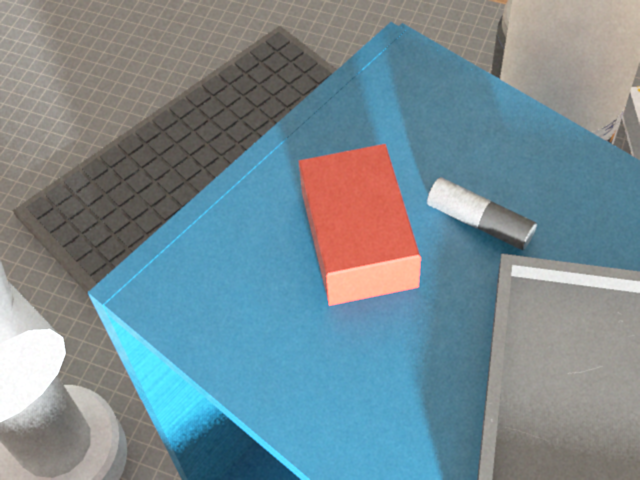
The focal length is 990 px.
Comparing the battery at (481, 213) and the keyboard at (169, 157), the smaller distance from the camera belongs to the battery.
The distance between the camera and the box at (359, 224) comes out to 0.435 m.
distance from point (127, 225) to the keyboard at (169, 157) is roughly 0.073 m
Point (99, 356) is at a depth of 0.767 m.
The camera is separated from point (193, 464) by 0.645 m.
